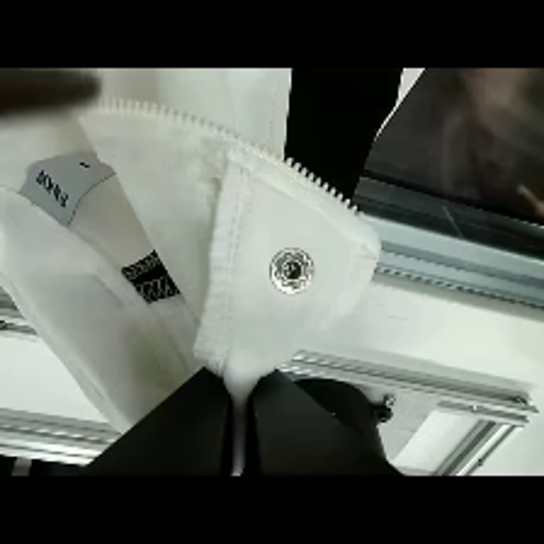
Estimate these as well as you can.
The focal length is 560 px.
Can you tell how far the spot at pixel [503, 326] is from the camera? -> 45.9 centimeters or so.
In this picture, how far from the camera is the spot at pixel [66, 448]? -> I'd estimate 52.9 centimeters.
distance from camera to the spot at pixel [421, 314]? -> The spot at pixel [421, 314] sits about 44.8 centimeters away.
